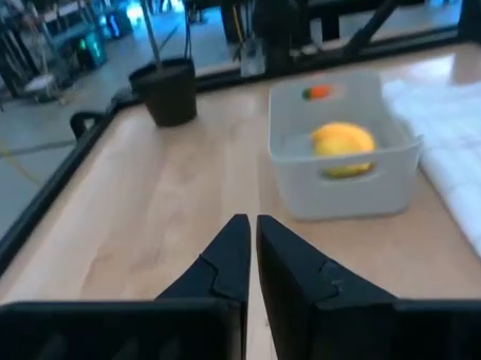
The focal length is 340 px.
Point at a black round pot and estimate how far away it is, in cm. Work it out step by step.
Location: (165, 86)
Edge pixels: (143, 101), (195, 85)
Apparent size = sqrt((195 - 143)^2 + (101 - 85)^2) = 54 px
Actual size ≈ 9.4 cm
Depth = focal length * actual size / apparent size = 340 * 9.4 / 54 = 59.2 cm
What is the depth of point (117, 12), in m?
5.06
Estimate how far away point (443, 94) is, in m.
0.48
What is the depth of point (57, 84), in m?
3.86
